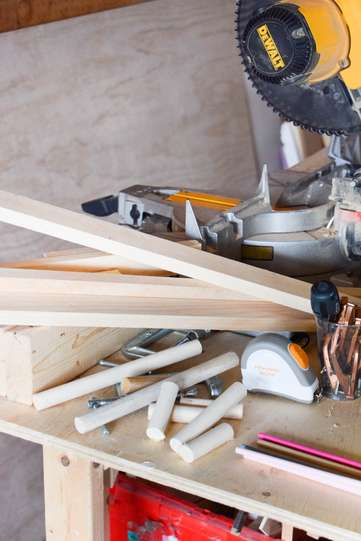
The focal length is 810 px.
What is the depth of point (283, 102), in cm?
109.4
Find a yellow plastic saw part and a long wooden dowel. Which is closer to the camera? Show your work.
Yellow plastic saw part: pixel (204, 200), depth ≈ 123.0 cm
Long wooden dowel: pixel (115, 375), depth ≈ 94.6 cm
Comparison: 94.6 < 123.0
Answer: long wooden dowel
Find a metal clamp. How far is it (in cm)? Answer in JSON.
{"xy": [153, 336], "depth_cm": 106.4}
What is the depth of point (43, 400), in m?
0.912
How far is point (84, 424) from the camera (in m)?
0.867
